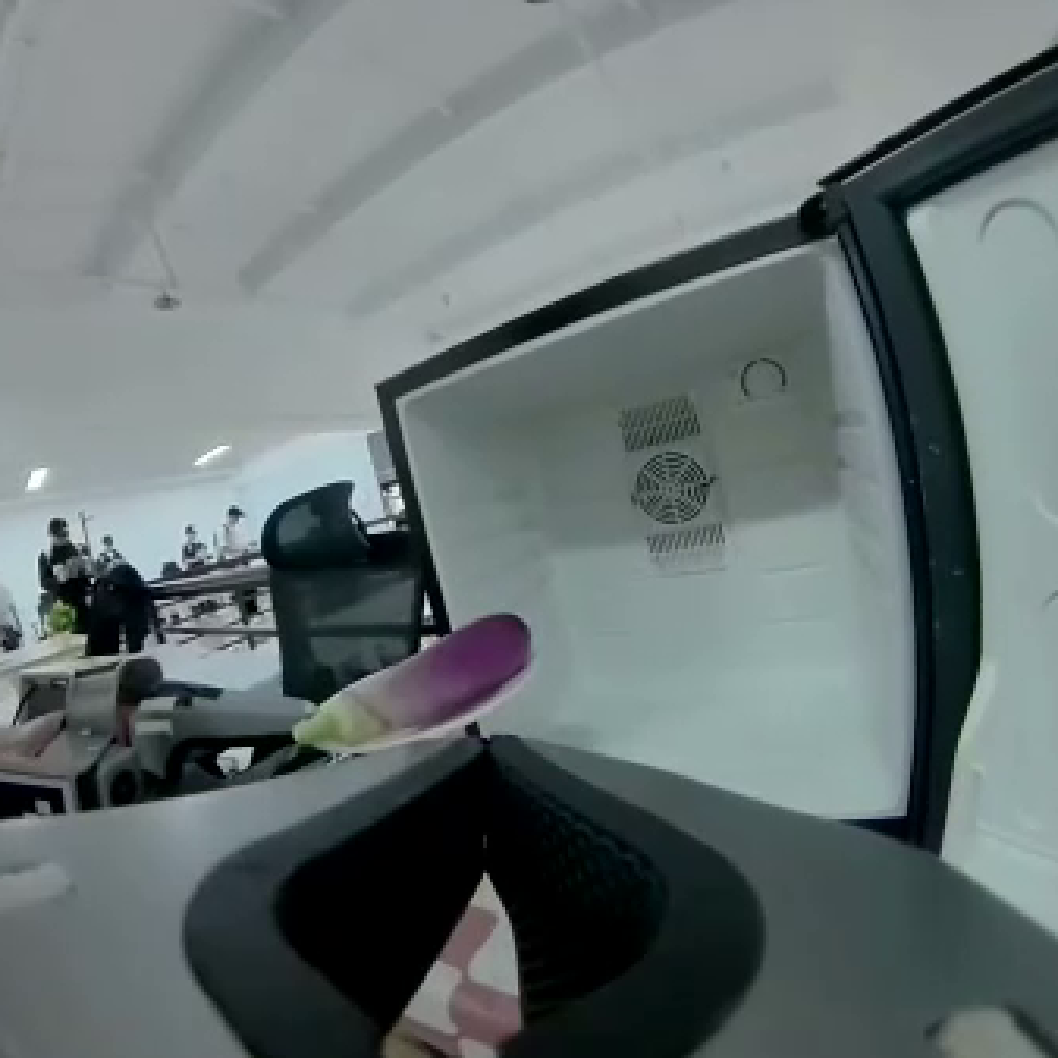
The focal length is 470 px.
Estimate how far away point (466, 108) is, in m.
2.690
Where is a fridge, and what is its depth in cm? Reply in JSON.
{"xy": [663, 541], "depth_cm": 53.9}
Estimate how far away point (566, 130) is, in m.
3.000
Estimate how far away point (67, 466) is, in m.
3.490
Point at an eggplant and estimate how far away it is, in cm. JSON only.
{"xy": [422, 676], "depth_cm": 26.0}
